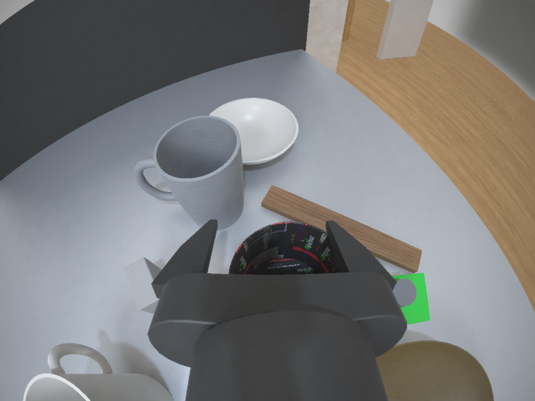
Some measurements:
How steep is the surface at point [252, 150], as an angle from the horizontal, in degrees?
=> 0 deg.
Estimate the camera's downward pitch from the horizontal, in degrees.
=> 59 deg.
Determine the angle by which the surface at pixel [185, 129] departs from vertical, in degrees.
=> 1 deg.
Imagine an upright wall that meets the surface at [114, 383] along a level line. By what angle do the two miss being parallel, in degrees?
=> 3 deg.
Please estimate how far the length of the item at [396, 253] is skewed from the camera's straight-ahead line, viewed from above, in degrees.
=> 62 deg.
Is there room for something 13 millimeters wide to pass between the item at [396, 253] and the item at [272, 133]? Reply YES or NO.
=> YES.
